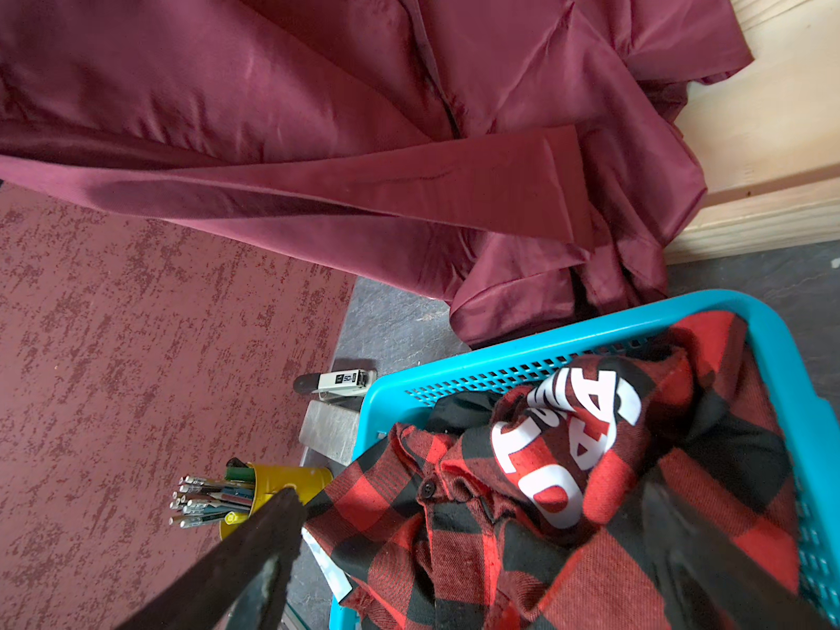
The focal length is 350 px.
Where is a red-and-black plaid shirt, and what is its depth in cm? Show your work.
Location: (475, 530)
Endpoints: (353, 581), (782, 440)
Size in pixels = sqrt((782 - 353)^2 + (581 - 440)^2) = 452 px
Actual size ≈ 29.9 cm
Depth = focal length * actual size / size in pixels = 350 * 29.9 / 452 = 23.2 cm
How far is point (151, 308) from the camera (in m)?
0.533
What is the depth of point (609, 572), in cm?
14.3
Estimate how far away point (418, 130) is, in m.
0.228
